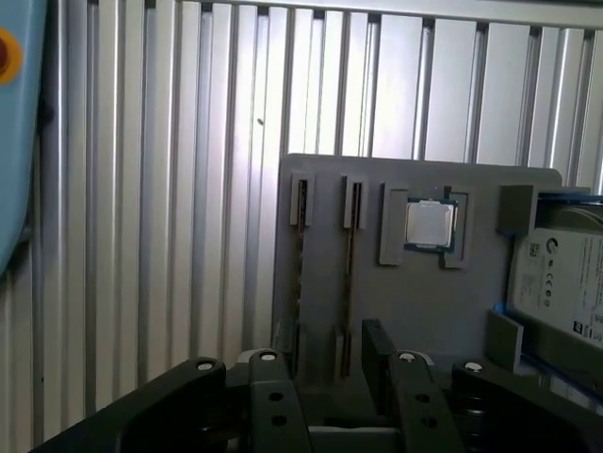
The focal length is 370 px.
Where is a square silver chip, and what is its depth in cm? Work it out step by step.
Position in the image: (430, 217)
Opposite edges: (429, 248), (431, 200)
Span in pixels = √((431 − 429)² + (248 − 200)²) = 48 px
Physical span ≈ 3.4 cm
Distance from the camera = focal length × physical span ÷ span in pixels = 370 × 3.4 ÷ 48 = 26.2 cm
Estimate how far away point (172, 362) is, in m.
0.285
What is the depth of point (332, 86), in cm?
26.8
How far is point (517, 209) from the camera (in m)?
0.248
